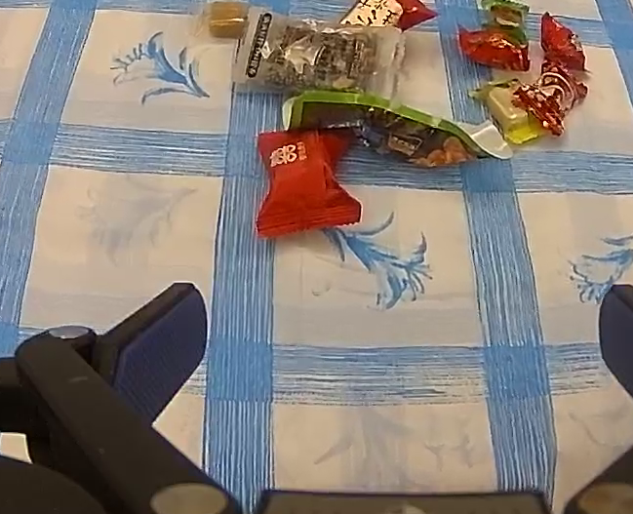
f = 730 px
The red packet at (x=303, y=181) appears at a camera distance of 13 inches.
Measured in 3D, the distance from the green-edged nut bag at (x=399, y=133) to the blue-checked tablecloth at (x=53, y=48) is 8 inches.
The distance from the camera to the green-edged nut bag at (x=399, y=133) is 14 inches.
Of the spot at (x=296, y=382) and the spot at (x=290, y=24), nearest the camera position is the spot at (x=296, y=382).
Comparing how far the spot at (x=400, y=425) and the blue-checked tablecloth at (x=53, y=48) are from the camera, the farther is the blue-checked tablecloth at (x=53, y=48).
